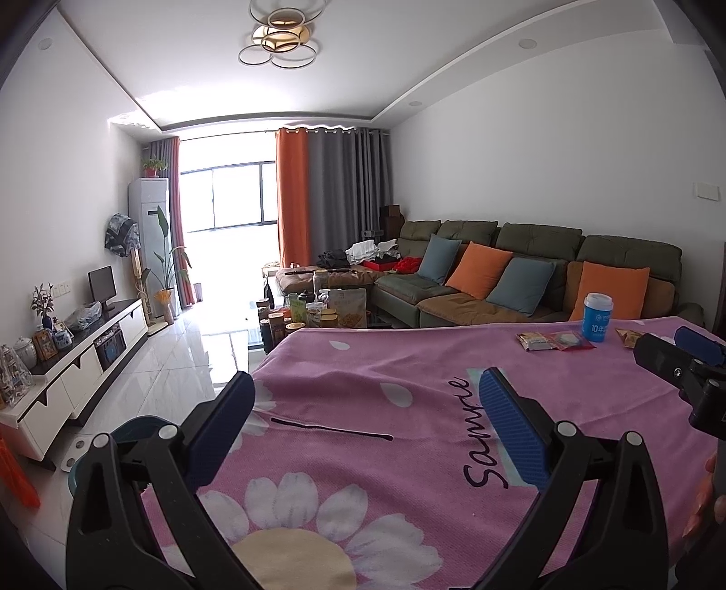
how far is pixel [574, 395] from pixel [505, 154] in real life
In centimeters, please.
220.8 centimeters
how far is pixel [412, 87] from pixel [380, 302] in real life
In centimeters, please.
223.3 centimeters
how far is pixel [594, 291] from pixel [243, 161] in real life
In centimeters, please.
397.2 centimeters
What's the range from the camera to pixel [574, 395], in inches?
9.5 inches
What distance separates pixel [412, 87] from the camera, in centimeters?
229.8 centimeters
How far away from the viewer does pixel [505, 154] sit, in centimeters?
185.3 centimeters
